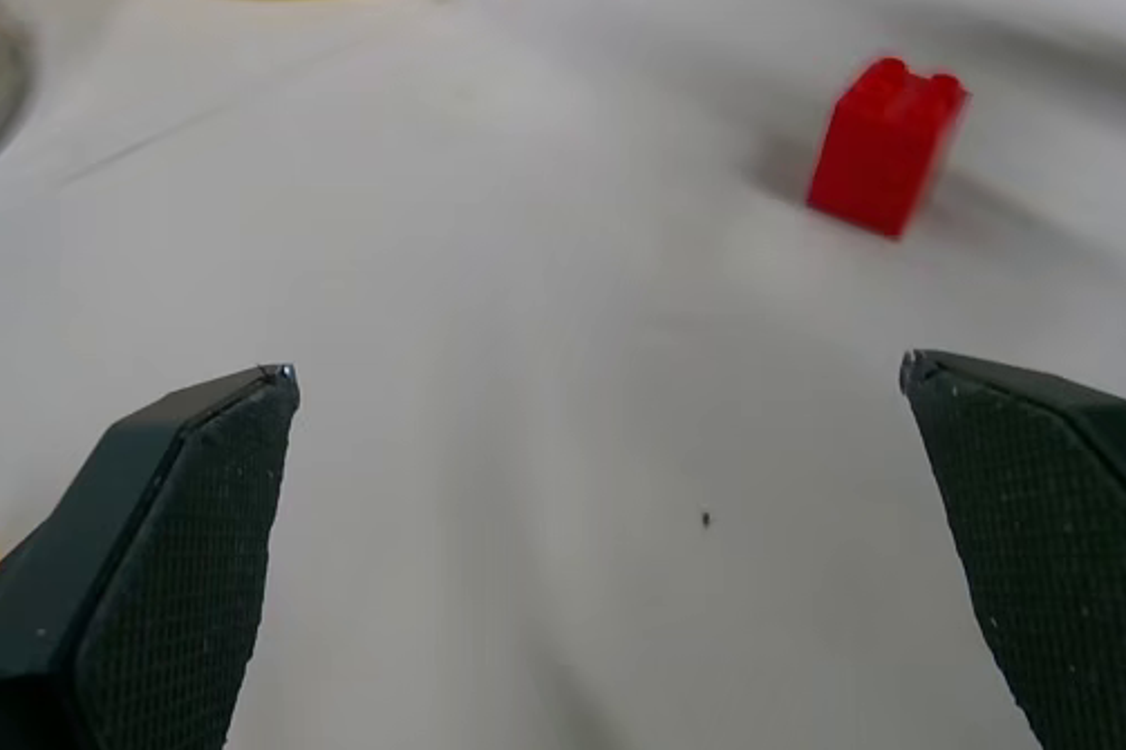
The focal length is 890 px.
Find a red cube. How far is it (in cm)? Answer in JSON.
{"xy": [885, 142], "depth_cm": 25.4}
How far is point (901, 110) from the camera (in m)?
0.252
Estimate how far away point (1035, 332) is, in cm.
24.4
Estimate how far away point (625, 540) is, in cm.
19.6
